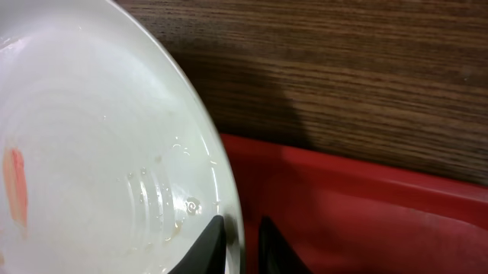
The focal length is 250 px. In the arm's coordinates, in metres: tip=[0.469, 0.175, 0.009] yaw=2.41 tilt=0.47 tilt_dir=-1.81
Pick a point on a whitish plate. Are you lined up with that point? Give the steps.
Whitish plate: pixel (117, 197)
Going straight down, the gripper lands at: (241, 226)
Offset right in the picture ~ -0.057 m
Offset up in the picture ~ 0.007 m
Picture right, in the arm's axes = (cos(yaw), sin(yaw)) = (cos(2.41), sin(2.41)) = (-0.744, 0.668)
Picture up, in the arm's axes = (-sin(yaw), cos(yaw)) = (-0.668, -0.744)
Move = offset right * picture right + offset up * picture up = -0.057 * (-0.744, 0.668) + 0.007 * (-0.668, -0.744) = (0.038, -0.043) m
New position = tip + move = (0.469, 0.175) + (0.038, -0.043) = (0.507, 0.132) m
Distance to move = sqrt(0.038**2 + (-0.043)**2) = 0.057 m
Lined up (within 0.02 m)? 0.057 >= 0.02, so no
